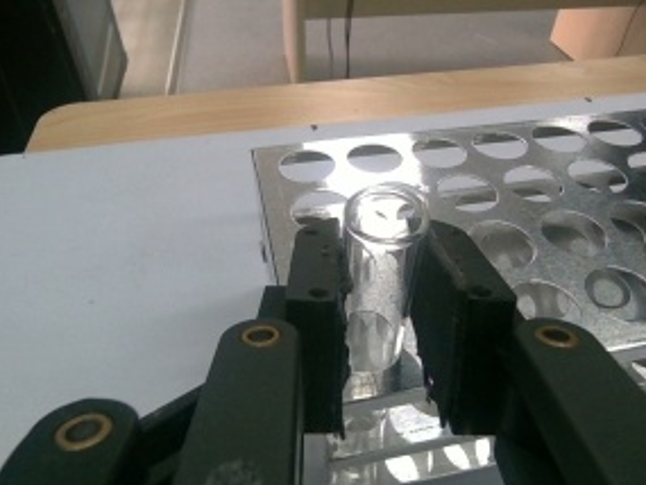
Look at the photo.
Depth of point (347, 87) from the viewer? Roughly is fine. I'd say 407 mm.
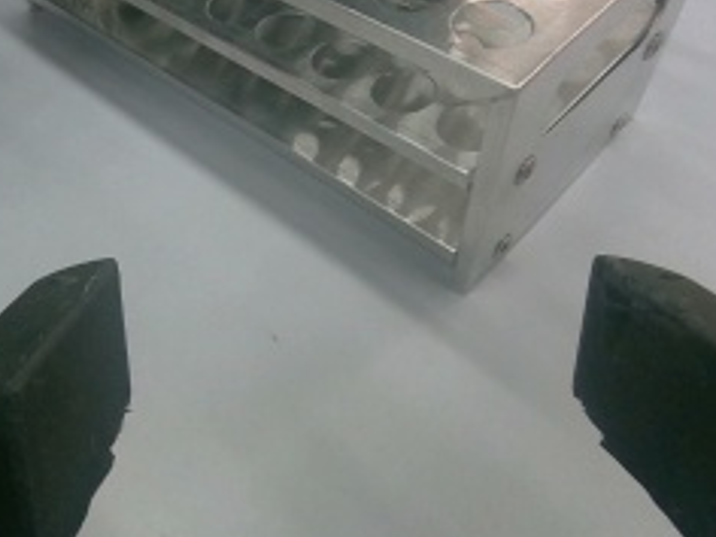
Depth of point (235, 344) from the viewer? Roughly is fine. I'd say 191 mm.
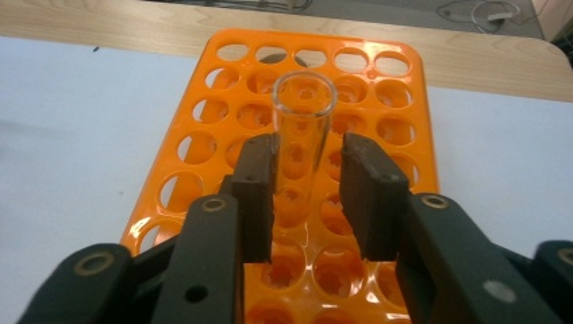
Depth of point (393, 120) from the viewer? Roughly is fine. I'd say 141 mm.
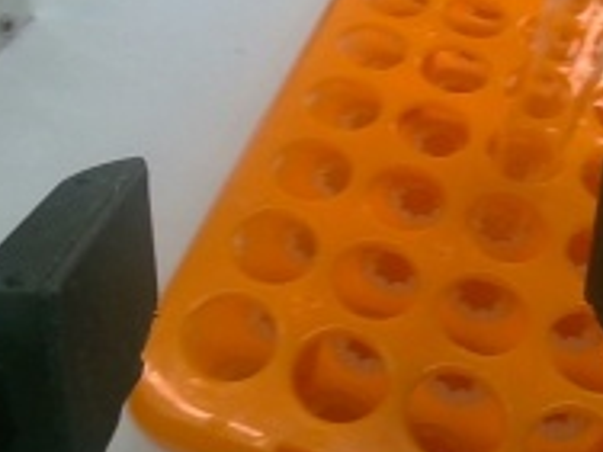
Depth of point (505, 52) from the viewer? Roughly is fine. I'd say 182 mm.
